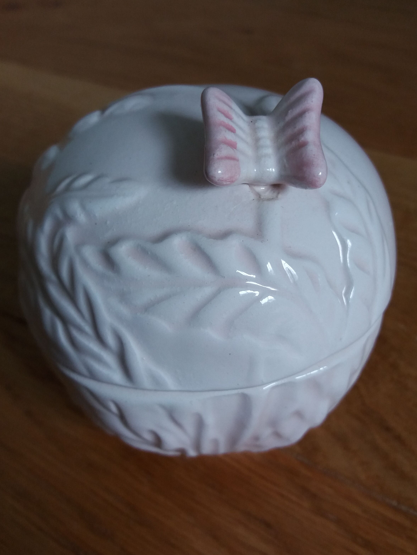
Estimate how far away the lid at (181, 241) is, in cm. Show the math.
Endpoints: (17, 231), (394, 231)
Physical span ≈ 10.7 cm
Apparent span = 394 - 17 = 377 px
Focal length ≈ 590 px
Distance from the camera = focal length · physical span / apparent span = 590 · 10.7 / 377 = 16.7 cm
